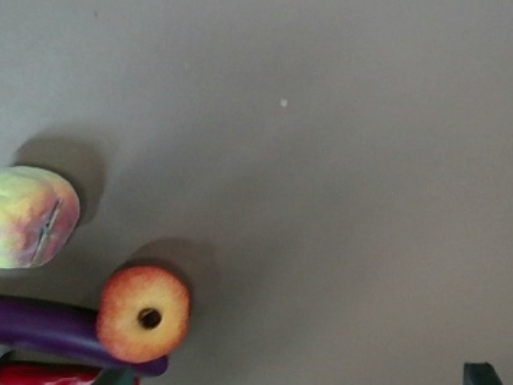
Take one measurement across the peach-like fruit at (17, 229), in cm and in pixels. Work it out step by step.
Real size ≈ 7.3 cm
Edge pixels: (17, 166), (17, 268)
Apparent size = 268 - 166 = 102 px
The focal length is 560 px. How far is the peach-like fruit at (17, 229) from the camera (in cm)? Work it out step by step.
Distance from the camera = focal length × real size / apparent size = 560 × 7.3 / 102 = 40.1 cm
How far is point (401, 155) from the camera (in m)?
0.460
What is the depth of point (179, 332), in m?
0.439
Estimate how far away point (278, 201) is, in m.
0.466
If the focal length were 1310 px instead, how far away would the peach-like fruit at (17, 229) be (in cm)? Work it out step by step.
Distance from the camera = focal length × real size / apparent size = 1310 × 7.3 / 102 = 93.8 cm
